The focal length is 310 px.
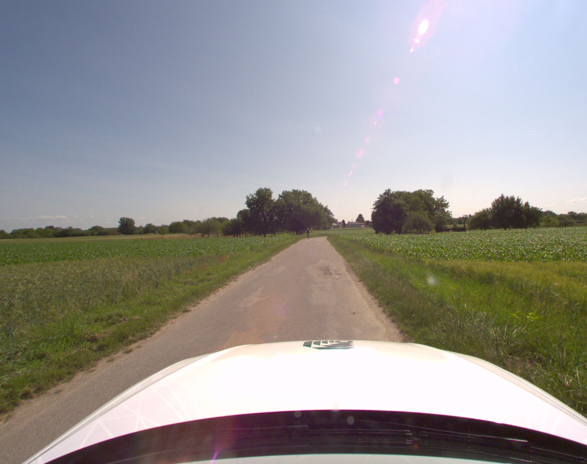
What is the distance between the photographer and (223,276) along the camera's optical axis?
379 inches

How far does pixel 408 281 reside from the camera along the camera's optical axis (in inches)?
253

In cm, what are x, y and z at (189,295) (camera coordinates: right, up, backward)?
(-225, -138, -708)

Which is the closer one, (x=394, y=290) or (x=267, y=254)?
(x=394, y=290)

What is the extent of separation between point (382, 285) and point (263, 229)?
74858mm

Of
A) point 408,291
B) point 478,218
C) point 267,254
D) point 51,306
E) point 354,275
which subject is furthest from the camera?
point 478,218

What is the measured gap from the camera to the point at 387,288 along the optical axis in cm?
649

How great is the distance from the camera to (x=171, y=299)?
21.7ft

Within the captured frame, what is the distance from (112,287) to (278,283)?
394cm

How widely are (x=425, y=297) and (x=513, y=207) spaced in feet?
275

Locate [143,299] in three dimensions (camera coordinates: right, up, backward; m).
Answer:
(-3.12, -1.39, -6.86)

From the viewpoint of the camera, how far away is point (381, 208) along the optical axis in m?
64.2

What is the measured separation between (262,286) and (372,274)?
2982mm

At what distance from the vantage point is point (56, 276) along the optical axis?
888cm

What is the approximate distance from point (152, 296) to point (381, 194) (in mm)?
65934

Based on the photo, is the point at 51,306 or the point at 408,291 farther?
the point at 51,306

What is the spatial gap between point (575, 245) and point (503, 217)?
6091 cm

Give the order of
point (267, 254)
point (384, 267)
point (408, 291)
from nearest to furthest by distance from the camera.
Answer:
1. point (408, 291)
2. point (384, 267)
3. point (267, 254)

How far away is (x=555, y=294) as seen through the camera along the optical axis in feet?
17.7

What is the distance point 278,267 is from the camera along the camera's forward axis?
11980 mm

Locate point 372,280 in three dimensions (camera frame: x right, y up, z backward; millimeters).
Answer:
(2006, -1184, -7479)

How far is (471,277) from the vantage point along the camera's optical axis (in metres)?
8.08

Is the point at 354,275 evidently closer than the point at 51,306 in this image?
No
